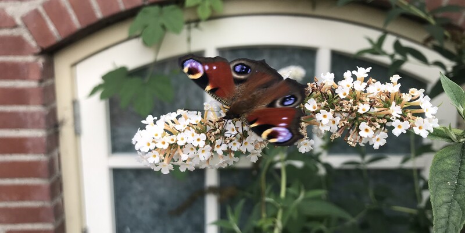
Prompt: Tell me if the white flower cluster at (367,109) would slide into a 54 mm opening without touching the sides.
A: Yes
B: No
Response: A

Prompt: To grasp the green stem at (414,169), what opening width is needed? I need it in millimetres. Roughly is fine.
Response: 3 mm

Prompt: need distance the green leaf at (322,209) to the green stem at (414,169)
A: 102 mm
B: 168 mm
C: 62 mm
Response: A

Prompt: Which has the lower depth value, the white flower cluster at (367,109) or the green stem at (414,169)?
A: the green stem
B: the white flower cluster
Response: B

